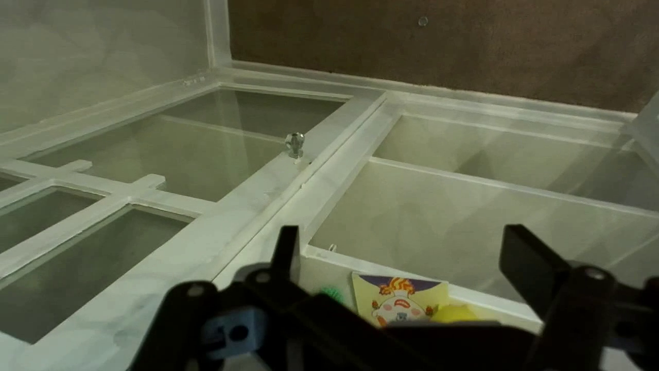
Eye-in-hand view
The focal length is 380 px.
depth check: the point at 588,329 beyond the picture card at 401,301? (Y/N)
N.
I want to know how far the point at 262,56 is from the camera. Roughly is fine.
109 cm from the camera.
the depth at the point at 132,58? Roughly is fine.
85 cm.
